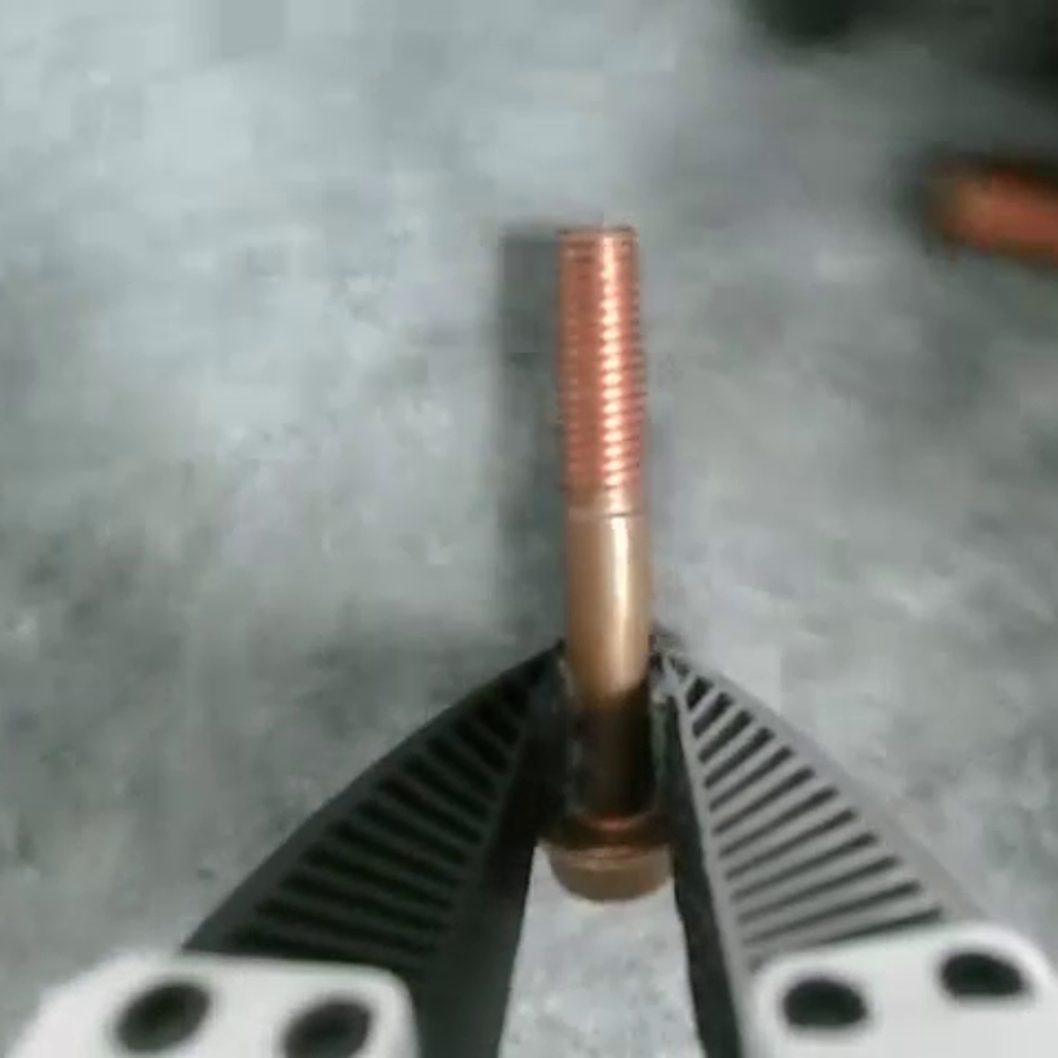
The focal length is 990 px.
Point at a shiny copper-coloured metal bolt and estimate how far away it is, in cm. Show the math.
Position in the image: (607, 849)
Edge pixels: (579, 229), (610, 899)
Apparent size = √((610 - 579)² + (899 - 229)²) = 671 px
Physical size ≈ 7.9 cm
Distance from the camera = focal length × physical size / apparent size = 990 × 7.9 / 671 = 11.7 cm
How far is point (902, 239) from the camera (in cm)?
11.3
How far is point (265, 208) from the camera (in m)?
0.117
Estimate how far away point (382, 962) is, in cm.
8.1
